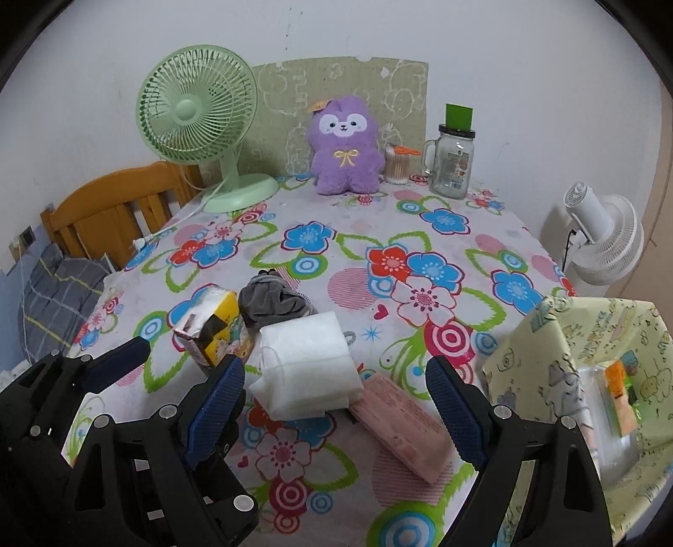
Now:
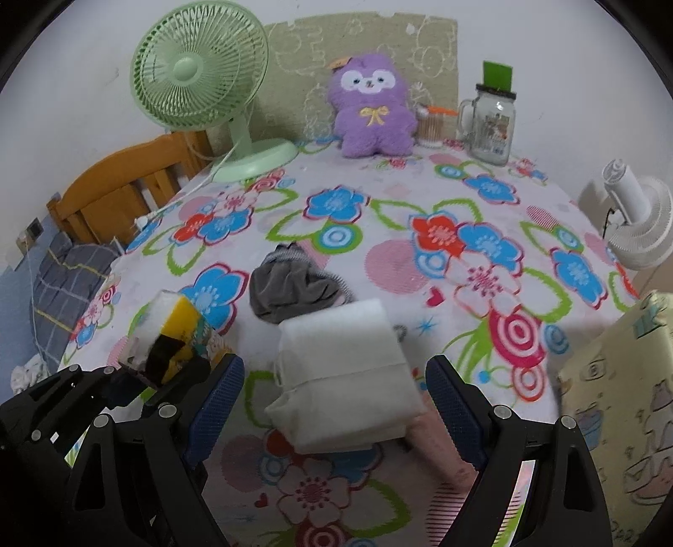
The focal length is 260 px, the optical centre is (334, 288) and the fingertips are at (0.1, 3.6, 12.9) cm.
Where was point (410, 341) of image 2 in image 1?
[357, 344]
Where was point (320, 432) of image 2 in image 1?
[288, 405]
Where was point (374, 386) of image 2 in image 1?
[326, 371]
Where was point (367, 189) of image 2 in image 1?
[335, 224]
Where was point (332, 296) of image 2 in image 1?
[300, 310]
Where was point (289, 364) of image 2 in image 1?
[267, 356]
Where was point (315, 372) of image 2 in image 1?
[286, 363]
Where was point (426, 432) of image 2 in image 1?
[367, 407]
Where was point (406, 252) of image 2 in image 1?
[361, 277]
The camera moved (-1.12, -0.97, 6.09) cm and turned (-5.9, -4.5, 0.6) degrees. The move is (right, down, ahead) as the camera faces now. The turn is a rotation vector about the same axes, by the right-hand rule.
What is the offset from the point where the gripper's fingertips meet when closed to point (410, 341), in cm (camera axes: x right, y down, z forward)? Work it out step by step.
In image 1: (357, 344)
Lens distortion: too large to triangulate
Depth by eye ≈ 16.7 cm
Right of the camera ≈ 5.1 cm
Down from the camera ≈ 3.6 cm
Offset = (right, down, depth) − fingertips = (5.1, 3.6, 16.7) − (0.1, 3.6, 12.9) = (5.0, 0.0, 3.8) cm
Between the fingers? no
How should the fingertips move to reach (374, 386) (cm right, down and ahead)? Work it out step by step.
In image 1: (326, 371)
Lens distortion: small
Without the rotation = (326, 371) rotated by (5.9, 4.5, -0.6) degrees = (347, 342)
Shift in y = 342 − 386 = -44 px
Pixels from centre = 342 − 288 = 54 px
Depth = (focal length × move down − pixels from centre × move ahead) ÷ shift = (260 × (-0.97) − 54 × 6.09) ÷ (-44) = (-252.2 − 328.86) ÷ (-44) = -581.06 ÷ (-44) = 13.2 cm
Right of the camera ≈ 2.1 cm
Down from the camera ≈ 5.3 cm
Offset = (right, down, depth) − fingertips = (2.1, 5.3, 13.2) − (0.1, 3.6, 12.9) = (2.0, 1.7, 0.3) cm
Between the fingers? maybe
